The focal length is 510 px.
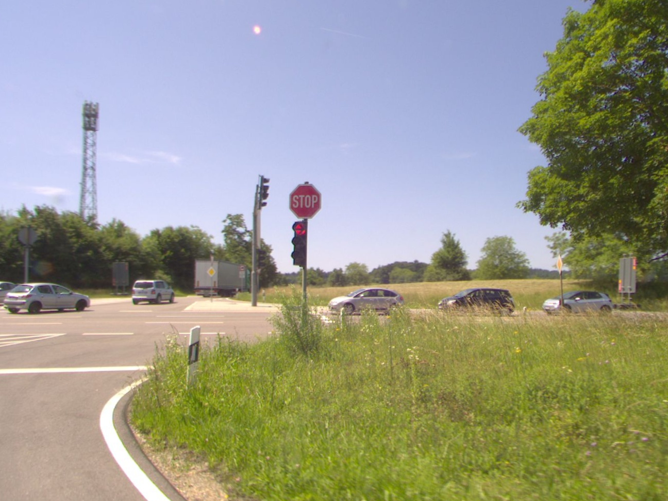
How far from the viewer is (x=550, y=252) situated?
51.1 meters

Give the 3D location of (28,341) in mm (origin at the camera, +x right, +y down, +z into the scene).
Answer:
(-8184, 2390, 14181)

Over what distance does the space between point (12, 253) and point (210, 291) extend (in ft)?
75.0

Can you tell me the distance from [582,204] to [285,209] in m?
7.96

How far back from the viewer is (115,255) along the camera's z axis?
69.4 m

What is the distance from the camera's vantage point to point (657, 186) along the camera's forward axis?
13.1 meters

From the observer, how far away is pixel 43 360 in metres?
10.7

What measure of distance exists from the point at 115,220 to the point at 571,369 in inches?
3123

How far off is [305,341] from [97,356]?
15.4 ft

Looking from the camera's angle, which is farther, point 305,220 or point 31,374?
point 305,220

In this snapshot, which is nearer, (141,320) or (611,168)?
(611,168)

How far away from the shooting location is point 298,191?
45.5 ft

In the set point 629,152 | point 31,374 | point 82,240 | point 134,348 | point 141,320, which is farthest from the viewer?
point 82,240

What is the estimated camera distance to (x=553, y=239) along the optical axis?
51.6 metres

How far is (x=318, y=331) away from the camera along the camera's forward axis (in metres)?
10.6

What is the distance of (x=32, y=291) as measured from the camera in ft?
83.0

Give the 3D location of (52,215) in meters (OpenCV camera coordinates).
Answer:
(-32.70, -3.90, 62.10)

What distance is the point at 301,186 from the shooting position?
13.8 meters

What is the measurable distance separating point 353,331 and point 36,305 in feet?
65.1

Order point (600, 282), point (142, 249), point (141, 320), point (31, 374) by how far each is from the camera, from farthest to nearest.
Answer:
point (142, 249)
point (600, 282)
point (141, 320)
point (31, 374)

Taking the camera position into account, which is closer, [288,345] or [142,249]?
[288,345]

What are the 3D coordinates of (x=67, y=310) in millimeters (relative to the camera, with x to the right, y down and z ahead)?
(-13653, 2992, 27049)

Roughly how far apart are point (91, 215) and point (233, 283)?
24977mm
